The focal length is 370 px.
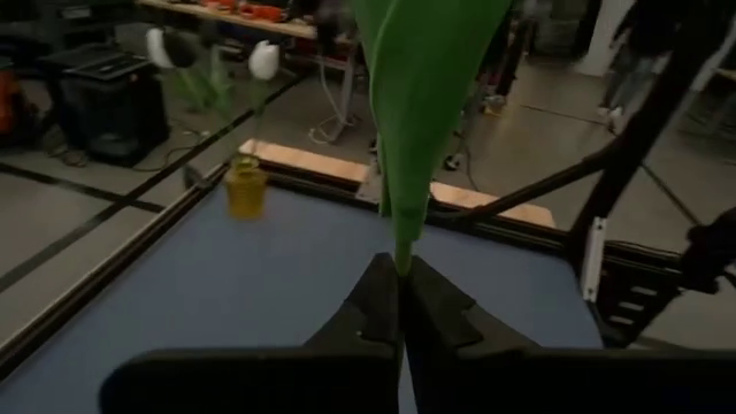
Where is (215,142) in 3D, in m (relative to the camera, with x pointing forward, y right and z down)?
(2.689, -1.122, -0.496)

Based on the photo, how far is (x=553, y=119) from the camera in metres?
4.18

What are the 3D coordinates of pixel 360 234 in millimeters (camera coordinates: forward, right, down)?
(699, -18, 44)

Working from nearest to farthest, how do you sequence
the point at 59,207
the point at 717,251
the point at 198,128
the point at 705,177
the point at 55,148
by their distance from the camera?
the point at 717,251
the point at 59,207
the point at 55,148
the point at 198,128
the point at 705,177

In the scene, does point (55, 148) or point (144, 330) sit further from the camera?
point (55, 148)

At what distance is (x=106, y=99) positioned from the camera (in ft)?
6.80

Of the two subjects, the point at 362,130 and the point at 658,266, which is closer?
the point at 658,266

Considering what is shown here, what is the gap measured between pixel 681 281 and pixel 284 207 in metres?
0.78

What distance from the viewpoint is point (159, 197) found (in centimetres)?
206.2

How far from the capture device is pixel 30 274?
151.8 cm

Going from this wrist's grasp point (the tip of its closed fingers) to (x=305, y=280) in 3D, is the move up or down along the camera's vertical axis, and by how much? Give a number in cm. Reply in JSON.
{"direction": "down", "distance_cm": 9.0}

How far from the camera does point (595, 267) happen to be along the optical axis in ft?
2.17

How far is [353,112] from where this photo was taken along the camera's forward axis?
343.8cm

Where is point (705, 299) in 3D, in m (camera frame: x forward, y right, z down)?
(2.021, 1.839, 0.489)

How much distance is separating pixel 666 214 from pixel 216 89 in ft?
10.85

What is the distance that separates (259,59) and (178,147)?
2.39 m

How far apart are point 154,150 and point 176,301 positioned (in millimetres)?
2338

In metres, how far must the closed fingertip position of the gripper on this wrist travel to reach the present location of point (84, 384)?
0.47

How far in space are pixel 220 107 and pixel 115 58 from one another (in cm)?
227.4

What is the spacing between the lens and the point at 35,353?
0.43m

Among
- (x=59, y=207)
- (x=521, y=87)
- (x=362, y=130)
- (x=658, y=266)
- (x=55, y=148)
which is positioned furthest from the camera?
(x=521, y=87)

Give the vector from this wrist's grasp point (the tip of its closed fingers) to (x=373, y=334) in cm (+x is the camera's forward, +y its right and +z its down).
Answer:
(-4.7, -1.0, 0.2)

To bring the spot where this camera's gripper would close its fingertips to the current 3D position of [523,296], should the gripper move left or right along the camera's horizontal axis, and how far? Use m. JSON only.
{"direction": "right", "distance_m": 0.249}

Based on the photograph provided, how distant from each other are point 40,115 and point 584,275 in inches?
122.55

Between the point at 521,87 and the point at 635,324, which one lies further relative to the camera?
the point at 521,87

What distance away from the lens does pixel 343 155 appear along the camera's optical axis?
8.969 feet

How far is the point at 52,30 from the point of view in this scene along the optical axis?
9.348 feet
